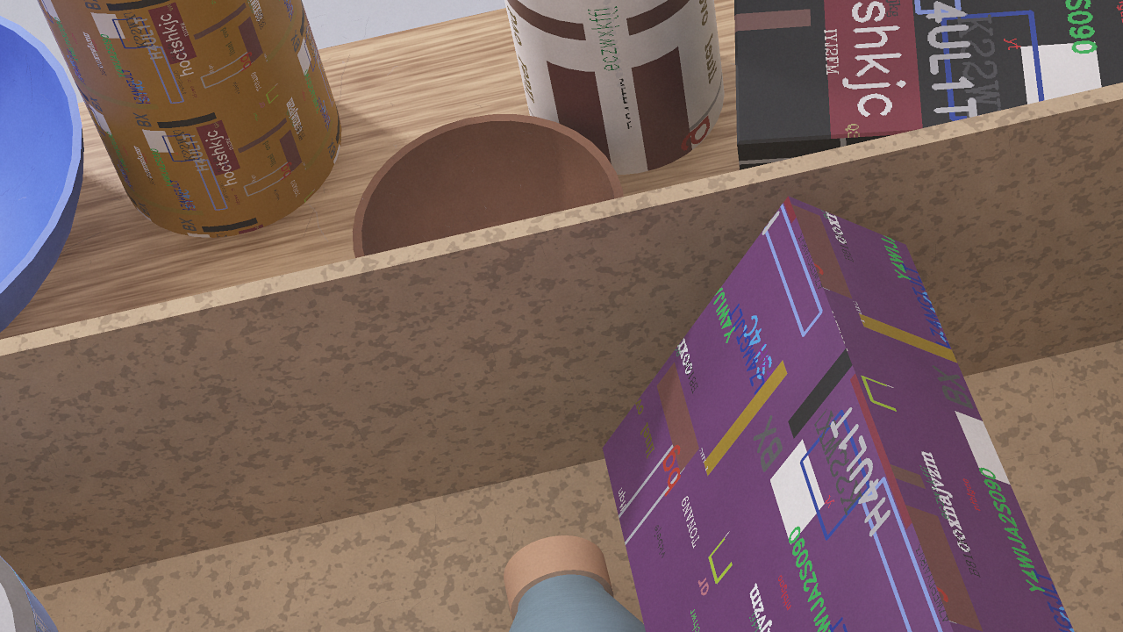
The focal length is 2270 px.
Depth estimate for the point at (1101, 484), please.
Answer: About 67.3 centimeters.
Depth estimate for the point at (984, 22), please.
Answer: About 66.0 centimeters.
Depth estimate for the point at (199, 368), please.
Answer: About 62.7 centimeters.
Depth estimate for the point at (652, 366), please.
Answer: About 66.6 centimeters.
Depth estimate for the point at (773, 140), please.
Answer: About 64.6 centimeters.
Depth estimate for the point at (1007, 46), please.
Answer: About 65.4 centimeters.
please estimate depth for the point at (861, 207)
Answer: About 62.3 centimeters.
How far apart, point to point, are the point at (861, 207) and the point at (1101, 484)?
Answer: About 12.2 centimeters.
